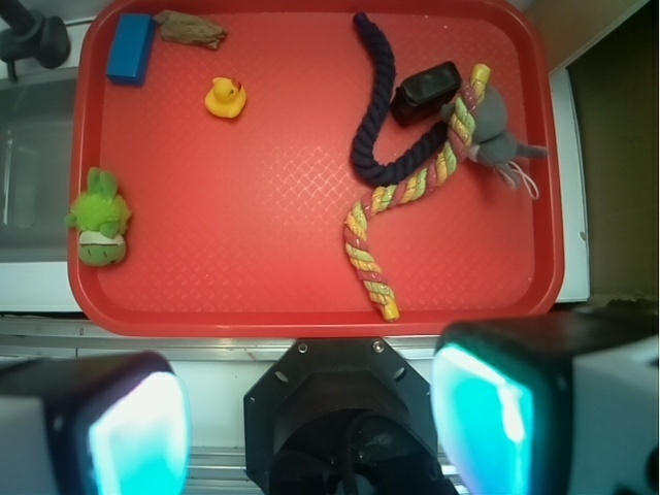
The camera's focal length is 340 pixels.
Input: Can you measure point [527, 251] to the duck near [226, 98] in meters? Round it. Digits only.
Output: 0.29
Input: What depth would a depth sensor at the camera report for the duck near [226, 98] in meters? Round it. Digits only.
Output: 0.27
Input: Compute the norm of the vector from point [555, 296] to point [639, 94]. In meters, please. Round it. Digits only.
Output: 0.18
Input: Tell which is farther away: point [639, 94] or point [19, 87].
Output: point [19, 87]
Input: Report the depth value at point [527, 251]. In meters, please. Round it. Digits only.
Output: 0.29
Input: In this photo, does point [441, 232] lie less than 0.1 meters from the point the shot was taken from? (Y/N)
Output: N
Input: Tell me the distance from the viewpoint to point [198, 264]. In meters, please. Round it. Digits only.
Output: 0.28
